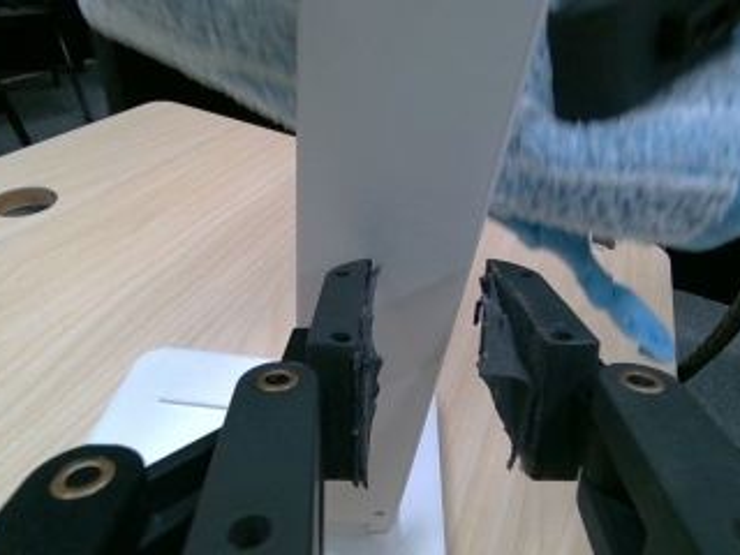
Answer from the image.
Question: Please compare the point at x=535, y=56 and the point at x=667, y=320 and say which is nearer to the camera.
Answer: The point at x=535, y=56

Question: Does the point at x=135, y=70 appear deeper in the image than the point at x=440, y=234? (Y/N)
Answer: Y

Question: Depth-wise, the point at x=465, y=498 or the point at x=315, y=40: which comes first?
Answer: The point at x=315, y=40

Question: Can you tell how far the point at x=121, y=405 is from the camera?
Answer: Roughly 27.6 cm

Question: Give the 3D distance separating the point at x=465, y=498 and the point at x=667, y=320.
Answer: Roughly 23.5 cm

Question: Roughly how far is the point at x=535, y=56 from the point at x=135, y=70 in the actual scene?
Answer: Roughly 159.1 cm

